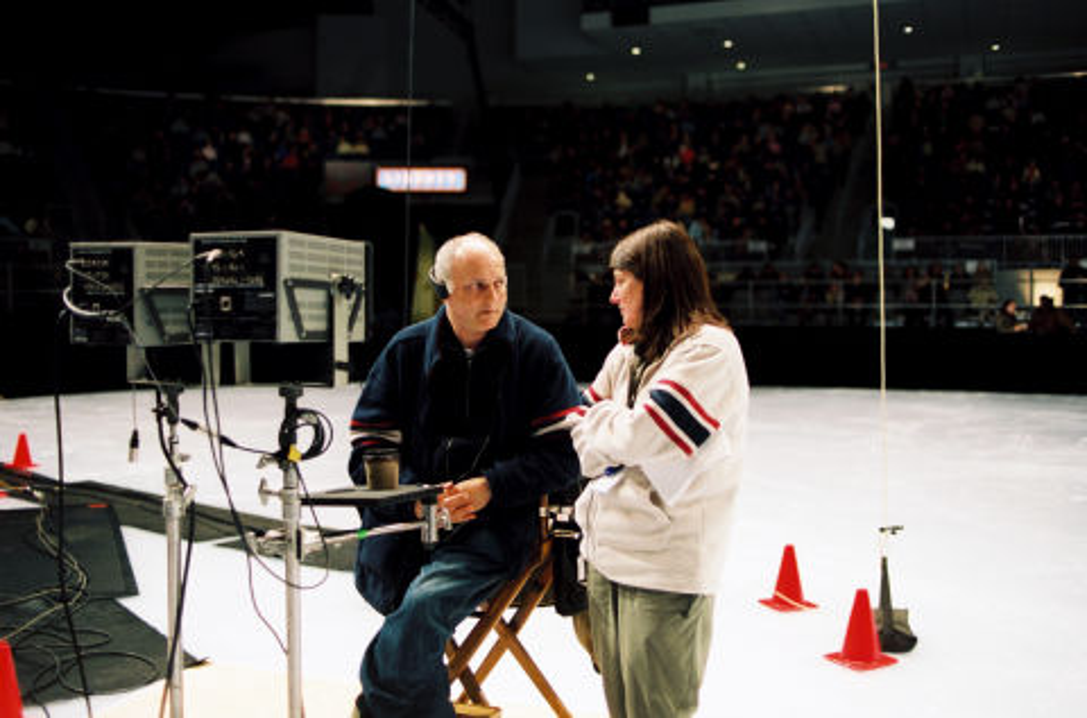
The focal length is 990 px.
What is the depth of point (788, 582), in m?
4.055
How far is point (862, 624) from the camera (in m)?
3.375
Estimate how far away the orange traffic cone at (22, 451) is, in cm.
714.3
